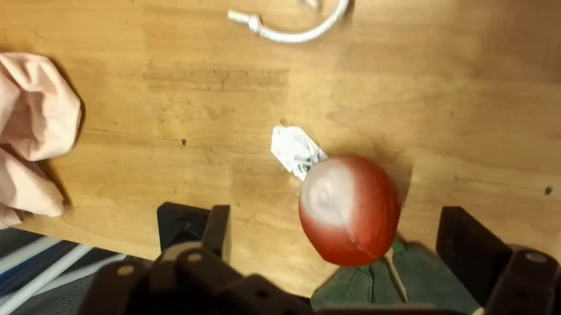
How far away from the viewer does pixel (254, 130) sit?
338 millimetres
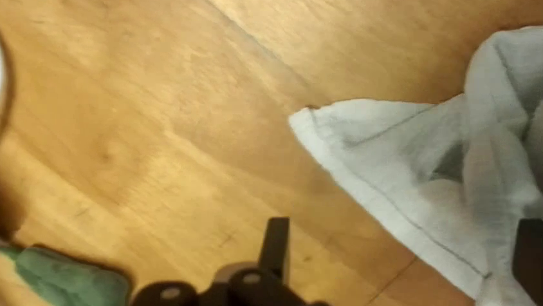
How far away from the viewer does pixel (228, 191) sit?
296 millimetres
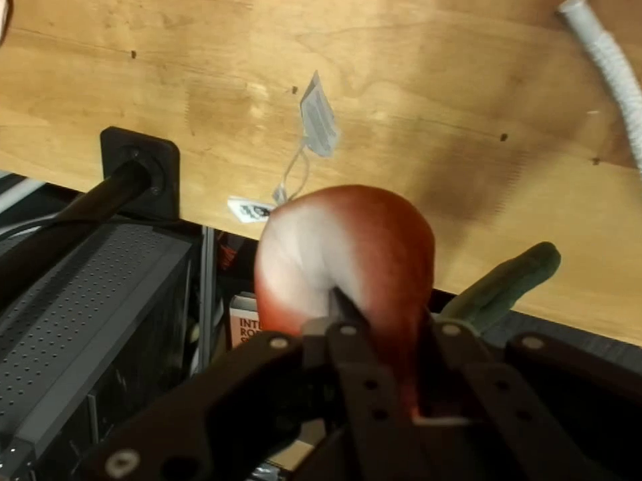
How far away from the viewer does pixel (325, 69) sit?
370 millimetres
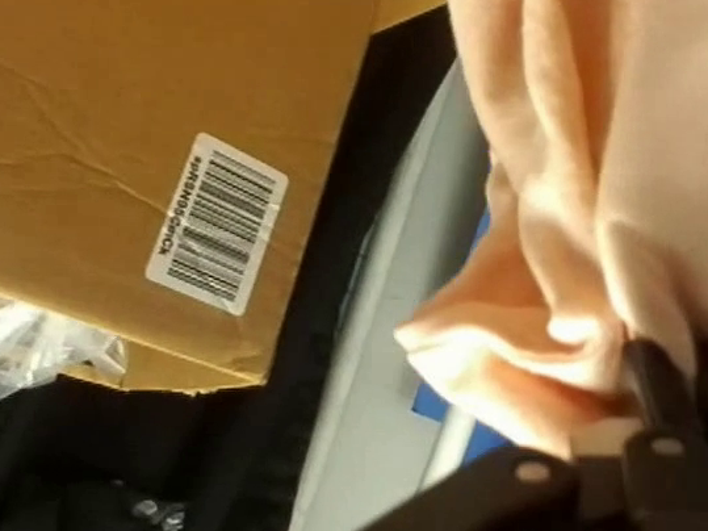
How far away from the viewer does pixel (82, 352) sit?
618 millimetres
